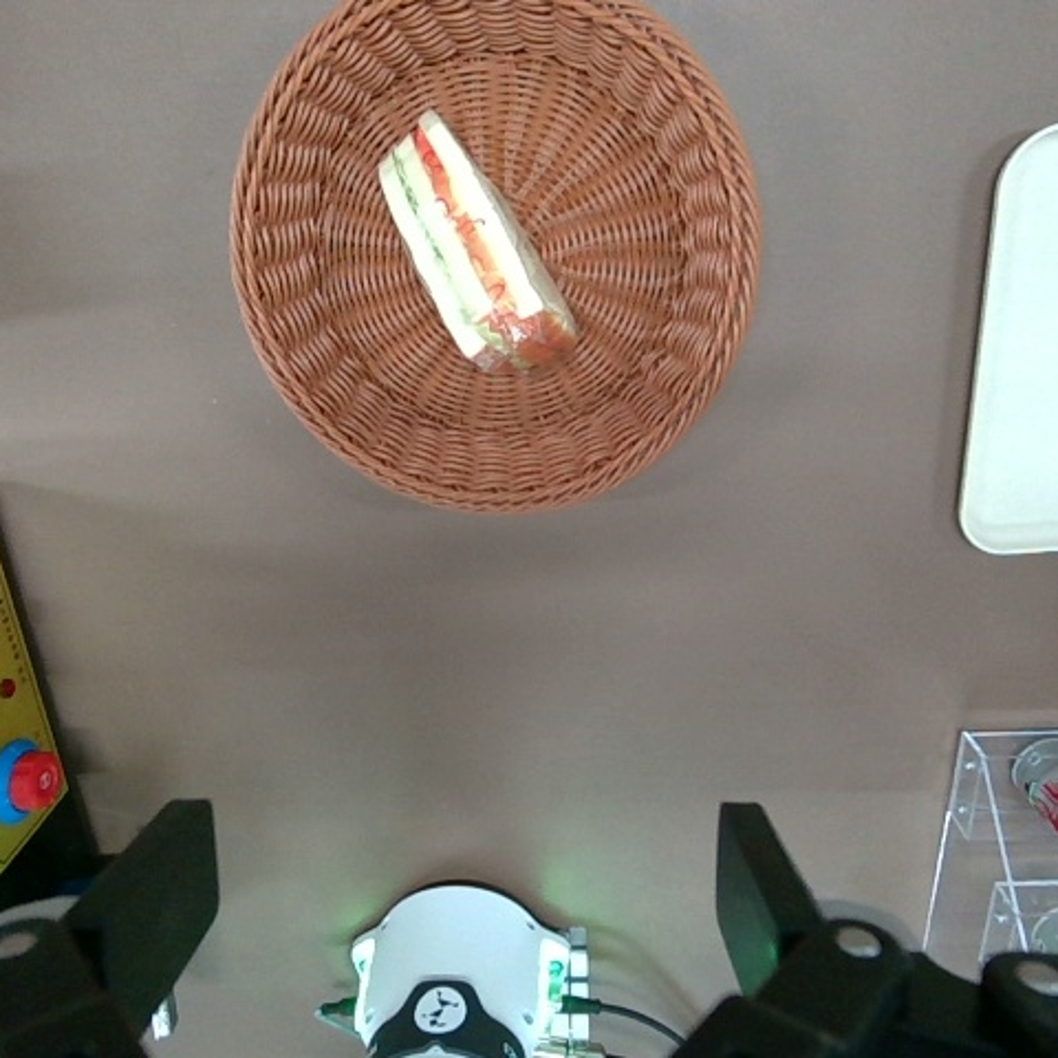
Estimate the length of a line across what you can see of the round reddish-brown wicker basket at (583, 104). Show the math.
Real span ≈ 28.8 cm
Opposite edges: (234, 255), (757, 255)
Span in the image = 757 - 234 = 523 px
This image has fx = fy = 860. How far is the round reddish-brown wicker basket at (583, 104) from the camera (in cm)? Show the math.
Distance = focal length × real span / span in the image = 860 × 28.8 / 523 = 47.4 cm
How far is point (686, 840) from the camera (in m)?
0.695
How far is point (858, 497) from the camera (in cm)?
57.6
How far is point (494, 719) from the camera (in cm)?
65.5
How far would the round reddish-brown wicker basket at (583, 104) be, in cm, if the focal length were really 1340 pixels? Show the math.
Distance = focal length × real span / span in the image = 1340 × 28.8 / 523 = 73.8 cm
